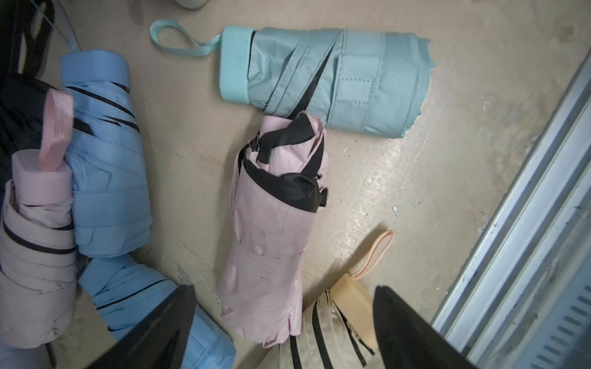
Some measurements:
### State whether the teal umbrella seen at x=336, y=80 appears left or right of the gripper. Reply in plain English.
From the hand's current position, the teal umbrella seen at x=336, y=80 is to the right.

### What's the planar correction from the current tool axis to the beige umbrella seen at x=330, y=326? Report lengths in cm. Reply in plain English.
The sideways and vertical offset from the gripper's axis to the beige umbrella seen at x=330, y=326 is 4cm right and 10cm down.

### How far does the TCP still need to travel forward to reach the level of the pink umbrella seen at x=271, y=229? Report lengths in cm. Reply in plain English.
Only counting the approach direction, the pink umbrella seen at x=271, y=229 is forward of the fingertip plane by 5cm.

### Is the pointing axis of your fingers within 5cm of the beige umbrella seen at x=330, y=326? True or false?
False

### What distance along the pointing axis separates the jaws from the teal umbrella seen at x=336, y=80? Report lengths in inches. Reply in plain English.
The remaining forward travel before the fingers are even with the teal umbrella seen at x=336, y=80 is 4in.

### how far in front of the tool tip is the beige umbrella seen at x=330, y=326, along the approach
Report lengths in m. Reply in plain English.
The forward offset of the beige umbrella seen at x=330, y=326 from the gripper's fingertips along the tool axis is 0.04m.

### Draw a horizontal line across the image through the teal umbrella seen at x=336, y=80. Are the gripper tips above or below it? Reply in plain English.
The gripper tips appear below the teal umbrella seen at x=336, y=80 in the image.

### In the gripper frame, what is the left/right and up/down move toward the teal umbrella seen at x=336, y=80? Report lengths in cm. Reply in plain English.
Aligning the claw with the teal umbrella seen at x=336, y=80 in the end effector's frame takes 4cm right and 8cm up.

